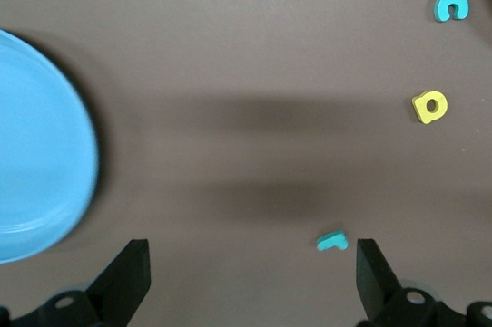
Along the approach direction, how far is the blue plate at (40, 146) past the fingertips? A rough figure will do.
The blue plate: 0.13 metres.
How should the TCP move vertically in its camera image, up or down, to point straight at the blue plate?
Nudge it up.
Quick one: lateral offset from the jaws to the blue plate? A rough figure will do.
Should be 0.18 metres to the left.
